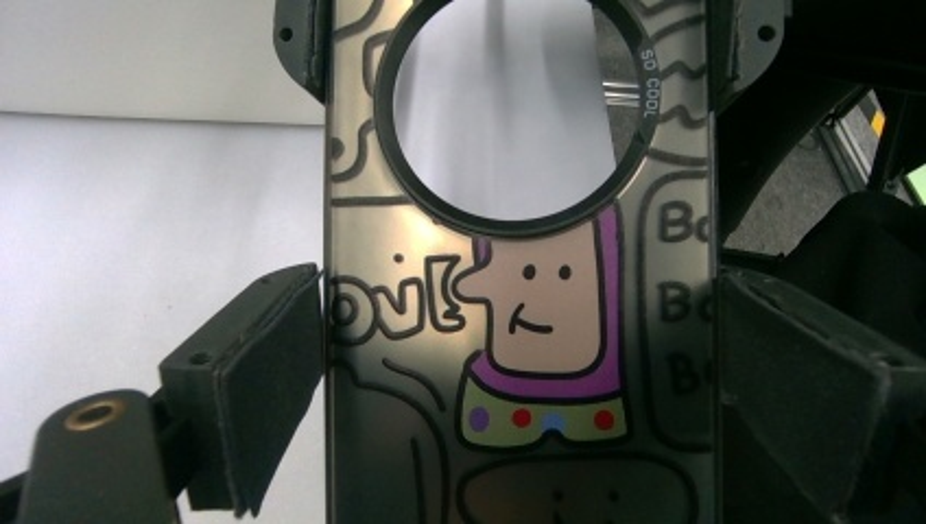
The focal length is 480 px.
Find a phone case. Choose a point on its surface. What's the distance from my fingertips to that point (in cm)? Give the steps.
Where the fingertips would meet: at (503, 293), depth ≈ 11.4 cm
Phone case: at (518, 391), depth ≈ 8.8 cm
Ahead = object depth - fingertip depth = 8.8 - 11.4 = -2.6 cm
Right of the fingertips ≈ 0.1 cm
Down from the fingertips ≈ 1.7 cm
Distance = √(ahead² + right² + down²) = √((-2.6)² + 0.1² + 1.7²) = 3.1 cm
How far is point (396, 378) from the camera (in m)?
0.09
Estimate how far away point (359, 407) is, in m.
0.09
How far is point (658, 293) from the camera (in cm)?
8.7
